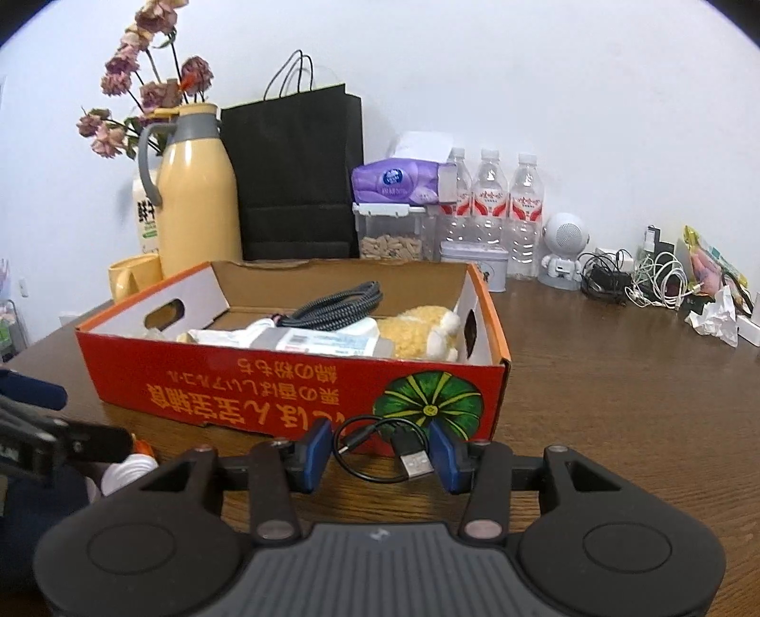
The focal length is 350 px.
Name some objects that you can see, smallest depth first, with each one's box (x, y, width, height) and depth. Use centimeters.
1. red cardboard box: [76, 260, 434, 179], 20.8 cm
2. yellow plush toy: [378, 306, 83, 56], 23.9 cm
3. yellow thermos jug: [138, 103, 104, 174], 42.5 cm
4. yellow mug: [108, 253, 55, 49], 42.6 cm
5. purple tissue pack: [352, 159, 105, 47], 46.1 cm
6. clear plastic food container: [353, 204, 83, 57], 50.5 cm
7. black paper bag: [221, 84, 142, 176], 50.9 cm
8. clear plastic water bottle: [505, 154, 39, 125], 52.3 cm
9. clear plastic water bottle: [470, 149, 38, 96], 54.3 cm
10. clear plastic water bottle: [437, 148, 35, 97], 56.4 cm

